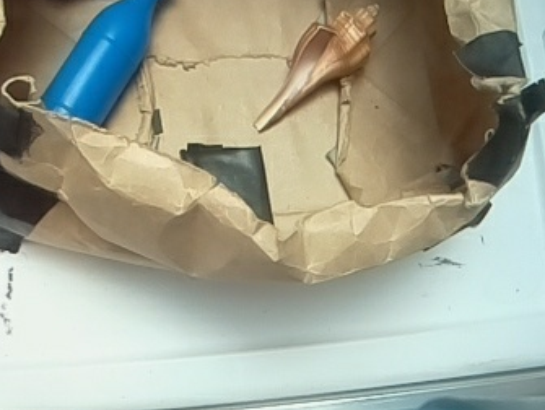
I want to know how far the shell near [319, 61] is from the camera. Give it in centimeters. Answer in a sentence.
The shell near [319, 61] has a depth from the camera of 30.5 centimeters.
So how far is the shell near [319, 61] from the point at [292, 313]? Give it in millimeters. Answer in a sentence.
The direct distance between the shell near [319, 61] and the point at [292, 313] works out to 137 millimeters.
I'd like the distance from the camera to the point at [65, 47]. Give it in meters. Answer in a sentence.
The point at [65, 47] appears at a camera distance of 0.304 meters.
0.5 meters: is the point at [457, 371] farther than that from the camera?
No
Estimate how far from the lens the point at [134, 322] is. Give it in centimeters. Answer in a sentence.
From the lens, the point at [134, 322] is about 27.6 centimeters away.
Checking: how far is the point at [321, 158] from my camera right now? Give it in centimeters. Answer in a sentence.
The range from the camera to the point at [321, 158] is 31.0 centimeters.
